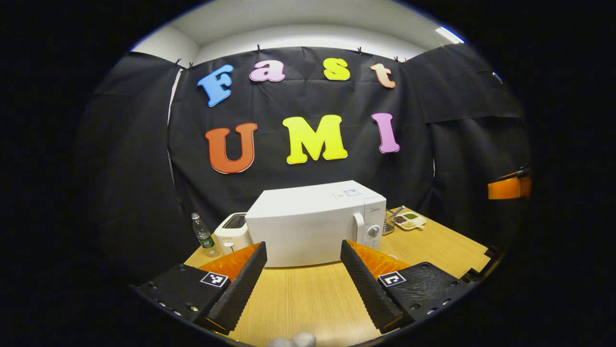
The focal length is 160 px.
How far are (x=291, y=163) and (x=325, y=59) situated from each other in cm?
83.9

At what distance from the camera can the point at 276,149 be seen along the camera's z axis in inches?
31.11

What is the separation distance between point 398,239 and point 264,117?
907mm

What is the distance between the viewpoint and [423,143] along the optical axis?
799 mm

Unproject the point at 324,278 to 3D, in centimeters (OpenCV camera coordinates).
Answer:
(4.7, 33.9, 34.5)

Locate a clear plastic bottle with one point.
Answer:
(204,235)

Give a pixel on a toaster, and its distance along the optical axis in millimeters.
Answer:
[232, 233], 399 millimeters

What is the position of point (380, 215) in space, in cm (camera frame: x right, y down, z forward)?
(20.7, 13.4, 39.3)

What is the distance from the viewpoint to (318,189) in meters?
0.55

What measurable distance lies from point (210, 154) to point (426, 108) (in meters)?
1.40

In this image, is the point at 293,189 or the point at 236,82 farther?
the point at 236,82

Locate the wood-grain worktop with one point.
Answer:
(308, 299)

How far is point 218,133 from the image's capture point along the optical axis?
28.08 inches

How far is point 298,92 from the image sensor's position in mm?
779

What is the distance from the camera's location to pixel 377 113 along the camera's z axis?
838mm

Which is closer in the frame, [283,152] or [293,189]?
[293,189]

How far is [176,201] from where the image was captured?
0.62 m

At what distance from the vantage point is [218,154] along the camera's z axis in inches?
28.41

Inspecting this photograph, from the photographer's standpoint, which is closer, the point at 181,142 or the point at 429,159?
the point at 181,142

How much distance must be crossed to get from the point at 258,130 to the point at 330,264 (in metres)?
0.76
